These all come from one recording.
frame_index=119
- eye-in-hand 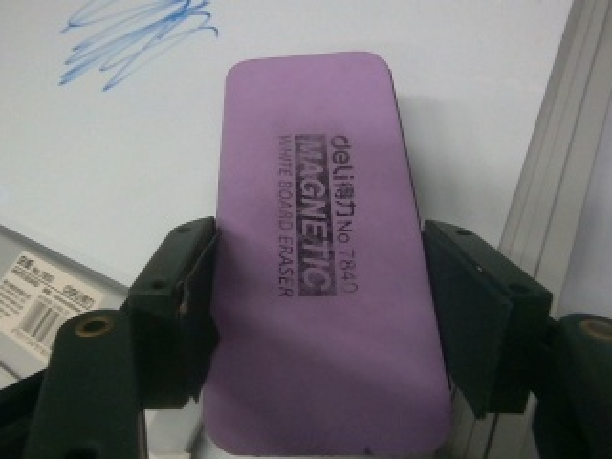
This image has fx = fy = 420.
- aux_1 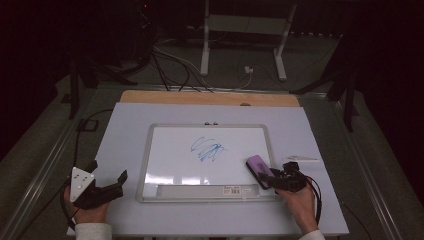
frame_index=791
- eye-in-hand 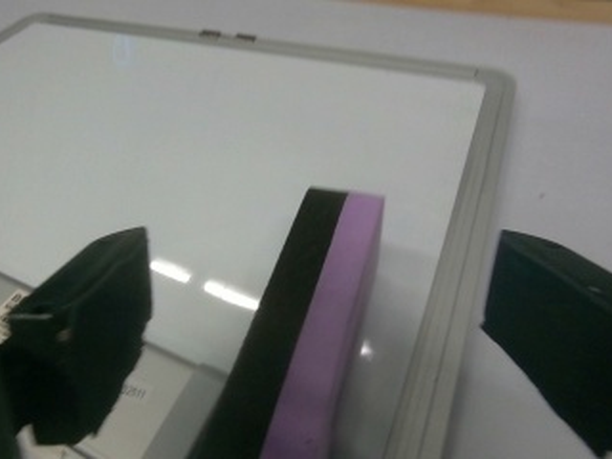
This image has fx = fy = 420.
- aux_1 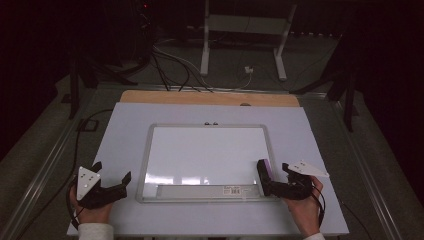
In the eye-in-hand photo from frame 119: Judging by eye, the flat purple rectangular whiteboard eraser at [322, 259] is 9 centimeters from the camera.
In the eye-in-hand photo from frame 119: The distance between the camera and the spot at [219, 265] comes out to 9 centimeters.
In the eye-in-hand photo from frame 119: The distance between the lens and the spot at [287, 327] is 8 centimeters.
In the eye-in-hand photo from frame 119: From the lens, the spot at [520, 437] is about 9 centimeters away.
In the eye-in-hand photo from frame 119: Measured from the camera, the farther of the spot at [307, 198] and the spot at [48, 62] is the spot at [48, 62].
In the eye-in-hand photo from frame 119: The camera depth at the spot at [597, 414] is 5 centimeters.
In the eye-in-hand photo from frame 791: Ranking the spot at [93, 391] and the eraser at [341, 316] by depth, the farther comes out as the eraser at [341, 316].
